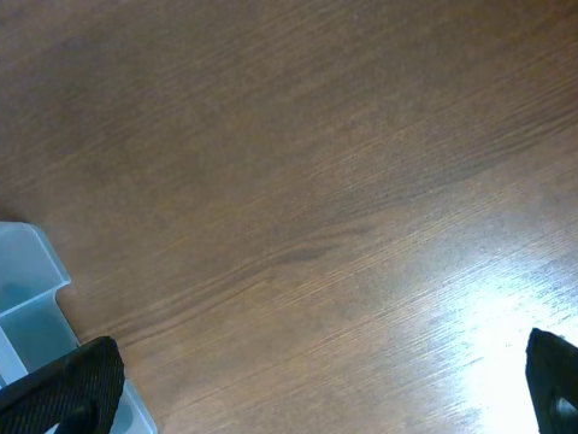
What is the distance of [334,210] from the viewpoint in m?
0.35

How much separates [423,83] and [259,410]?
0.33 metres

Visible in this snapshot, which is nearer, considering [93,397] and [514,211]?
[93,397]

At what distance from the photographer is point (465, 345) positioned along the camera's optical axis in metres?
0.35

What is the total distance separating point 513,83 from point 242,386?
0.36m

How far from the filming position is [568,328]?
1.121 ft

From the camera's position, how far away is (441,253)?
345 millimetres

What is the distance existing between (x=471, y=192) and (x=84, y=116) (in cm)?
35.3

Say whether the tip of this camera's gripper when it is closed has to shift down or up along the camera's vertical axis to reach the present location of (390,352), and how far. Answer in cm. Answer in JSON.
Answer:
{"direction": "down", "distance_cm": 8.9}

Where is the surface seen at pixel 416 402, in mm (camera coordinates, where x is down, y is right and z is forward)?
(169, 117, 352)

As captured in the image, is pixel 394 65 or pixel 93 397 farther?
pixel 394 65

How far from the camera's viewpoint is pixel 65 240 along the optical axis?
362 millimetres

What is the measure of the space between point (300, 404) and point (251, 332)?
3.18 inches

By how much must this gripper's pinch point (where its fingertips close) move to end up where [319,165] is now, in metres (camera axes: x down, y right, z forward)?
(-0.080, 0.024, 0.253)

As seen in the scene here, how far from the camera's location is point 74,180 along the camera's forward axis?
0.36 metres

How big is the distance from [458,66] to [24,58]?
1.270 ft

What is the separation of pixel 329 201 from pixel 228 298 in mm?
126

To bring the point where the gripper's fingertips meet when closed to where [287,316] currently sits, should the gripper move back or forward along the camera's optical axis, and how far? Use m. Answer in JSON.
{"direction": "forward", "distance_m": 0.259}

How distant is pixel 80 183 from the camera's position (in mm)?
359

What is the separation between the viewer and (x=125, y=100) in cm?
35.4

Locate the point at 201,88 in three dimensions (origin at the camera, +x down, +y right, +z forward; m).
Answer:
(-0.114, -0.077, 0.350)

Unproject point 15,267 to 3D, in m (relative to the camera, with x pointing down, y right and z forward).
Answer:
(0.045, -0.245, 0.359)

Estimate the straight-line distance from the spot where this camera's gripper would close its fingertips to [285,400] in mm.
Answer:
295

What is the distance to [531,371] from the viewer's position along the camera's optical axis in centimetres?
8.2
